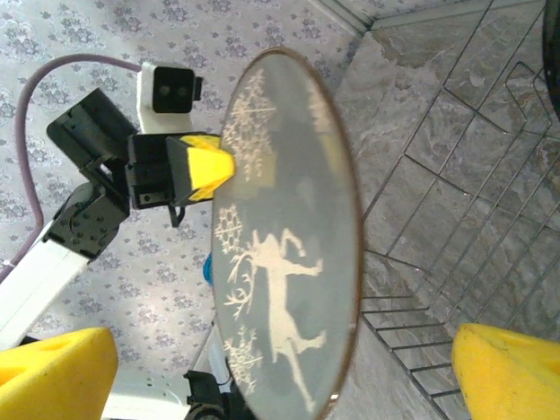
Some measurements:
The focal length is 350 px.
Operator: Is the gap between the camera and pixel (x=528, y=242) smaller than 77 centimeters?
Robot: Yes.
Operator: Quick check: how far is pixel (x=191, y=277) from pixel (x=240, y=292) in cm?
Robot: Pixel (x=191, y=277) and pixel (x=240, y=292) sit about 63 centimeters from each other.
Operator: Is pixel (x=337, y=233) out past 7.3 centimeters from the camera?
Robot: Yes.
